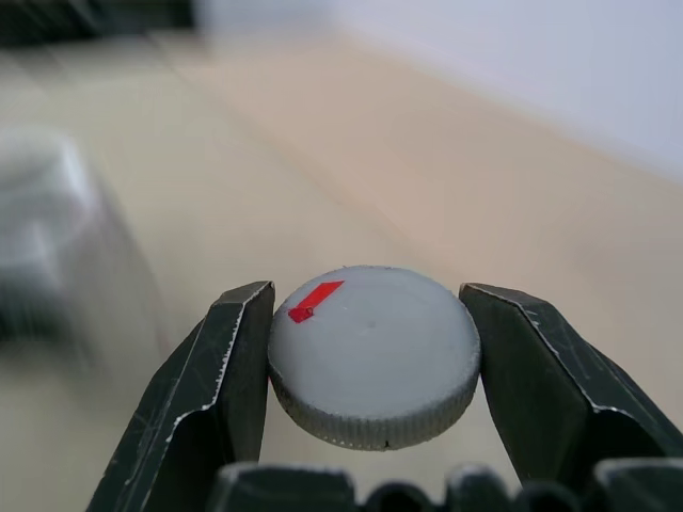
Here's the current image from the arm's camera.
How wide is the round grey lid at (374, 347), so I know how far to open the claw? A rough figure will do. 4 centimetres
